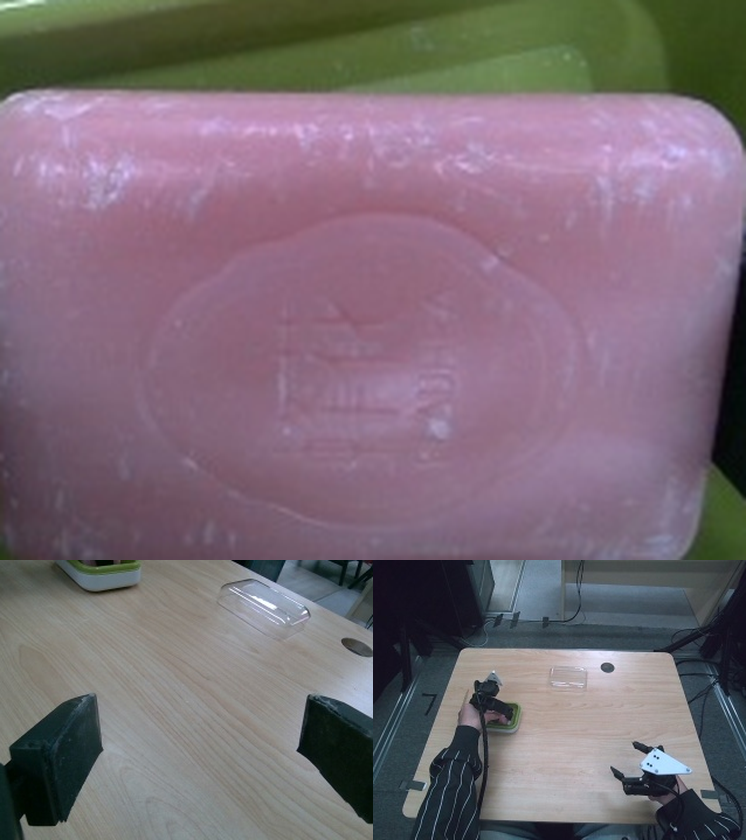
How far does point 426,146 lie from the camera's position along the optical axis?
0.229ft

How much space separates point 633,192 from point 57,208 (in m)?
0.054

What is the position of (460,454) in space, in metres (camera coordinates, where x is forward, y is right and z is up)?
(0.079, 0.008, -0.017)

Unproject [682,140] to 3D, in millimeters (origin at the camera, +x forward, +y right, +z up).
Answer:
(75, 29, 13)

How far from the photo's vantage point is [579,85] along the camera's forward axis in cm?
11.8

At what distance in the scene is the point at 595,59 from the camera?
11.5 cm

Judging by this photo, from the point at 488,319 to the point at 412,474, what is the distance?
0.018 meters

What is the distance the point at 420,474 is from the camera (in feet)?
0.258

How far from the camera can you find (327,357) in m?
0.074

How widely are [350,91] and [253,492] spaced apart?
0.060m

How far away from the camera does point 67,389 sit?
71 mm

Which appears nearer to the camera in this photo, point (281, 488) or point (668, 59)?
point (281, 488)

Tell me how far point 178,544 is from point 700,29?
0.296 ft

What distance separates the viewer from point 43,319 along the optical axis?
0.069 metres

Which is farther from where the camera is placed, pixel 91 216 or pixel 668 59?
pixel 668 59

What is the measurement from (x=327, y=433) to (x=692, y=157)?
44 millimetres

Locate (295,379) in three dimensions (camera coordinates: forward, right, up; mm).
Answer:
(74, -8, -10)

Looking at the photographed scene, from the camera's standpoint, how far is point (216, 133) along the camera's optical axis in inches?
2.66

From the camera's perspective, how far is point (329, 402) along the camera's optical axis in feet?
0.246

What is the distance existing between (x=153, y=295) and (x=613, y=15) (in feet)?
0.256

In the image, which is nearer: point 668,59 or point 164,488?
point 164,488
